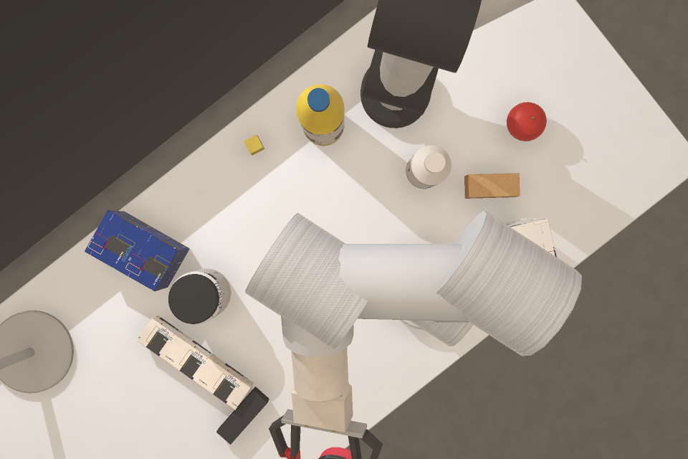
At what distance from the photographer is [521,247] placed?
0.61 metres

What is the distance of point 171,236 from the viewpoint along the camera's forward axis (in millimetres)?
1079

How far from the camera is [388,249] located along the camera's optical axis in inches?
25.83

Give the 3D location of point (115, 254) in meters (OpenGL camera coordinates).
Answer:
(-0.356, -0.040, -1.002)

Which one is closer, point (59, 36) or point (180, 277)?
point (180, 277)

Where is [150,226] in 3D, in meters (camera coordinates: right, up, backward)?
(-0.323, 0.005, -1.074)

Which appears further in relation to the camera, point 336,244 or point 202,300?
point 202,300

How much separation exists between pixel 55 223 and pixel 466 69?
1.41 metres

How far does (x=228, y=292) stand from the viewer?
41.49 inches

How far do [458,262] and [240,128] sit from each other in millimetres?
581

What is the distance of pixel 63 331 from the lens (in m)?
1.06

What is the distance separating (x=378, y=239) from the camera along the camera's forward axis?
1.08 meters

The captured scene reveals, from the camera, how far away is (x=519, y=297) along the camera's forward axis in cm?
60.0

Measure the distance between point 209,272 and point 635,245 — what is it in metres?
1.48

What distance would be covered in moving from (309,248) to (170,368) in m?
0.54

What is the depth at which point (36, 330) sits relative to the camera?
41.91 inches

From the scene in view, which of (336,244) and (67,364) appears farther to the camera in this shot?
(67,364)
